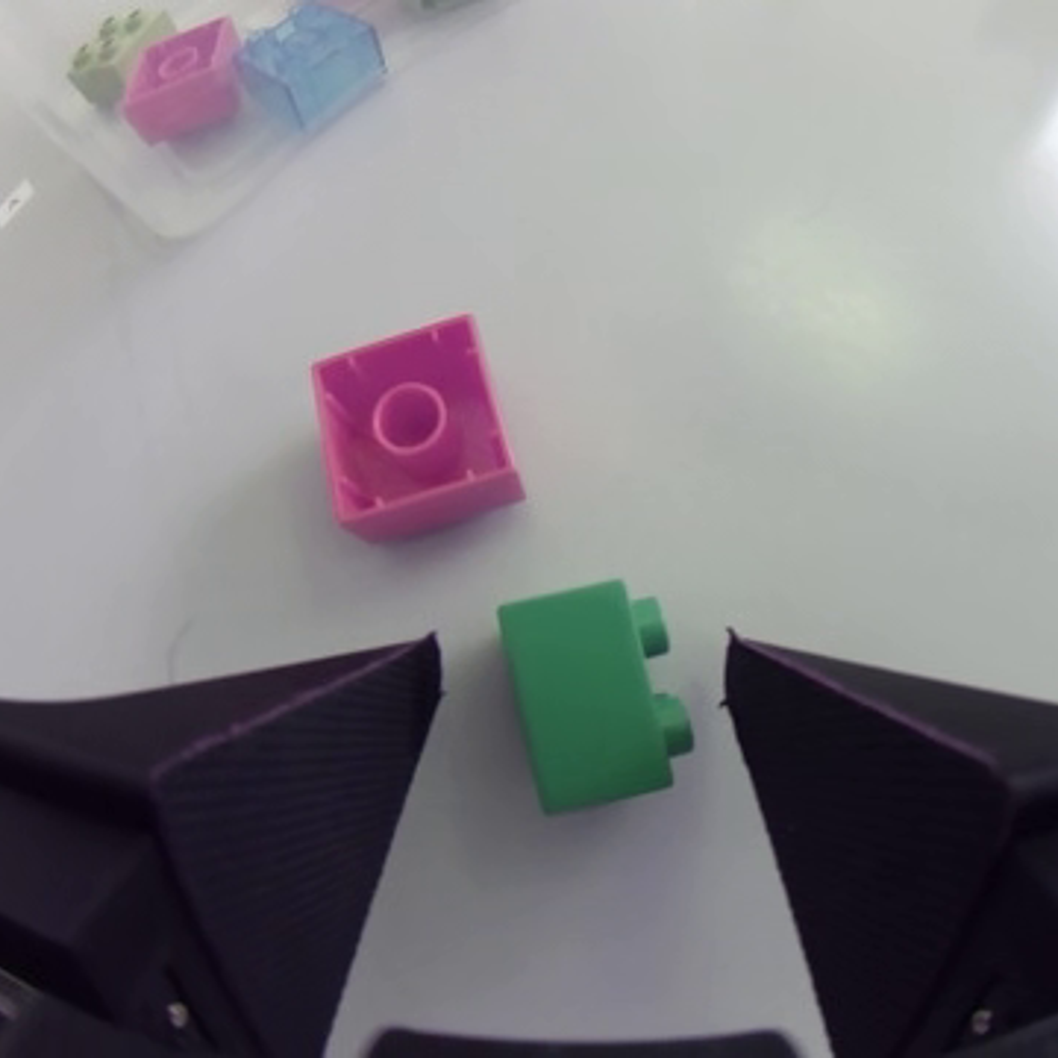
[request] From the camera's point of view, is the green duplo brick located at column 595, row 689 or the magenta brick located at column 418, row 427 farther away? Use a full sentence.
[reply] In terms of distance to the camera, between the magenta brick located at column 418, row 427 and the green duplo brick located at column 595, row 689 the larger belongs to the magenta brick.
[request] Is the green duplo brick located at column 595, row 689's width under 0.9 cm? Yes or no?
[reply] no
